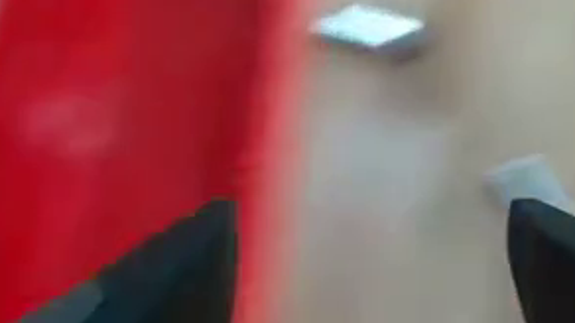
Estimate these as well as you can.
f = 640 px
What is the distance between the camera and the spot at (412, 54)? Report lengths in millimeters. 306 mm
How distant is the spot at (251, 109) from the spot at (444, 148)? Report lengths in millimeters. 92 mm
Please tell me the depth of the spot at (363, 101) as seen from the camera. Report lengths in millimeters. 299 mm
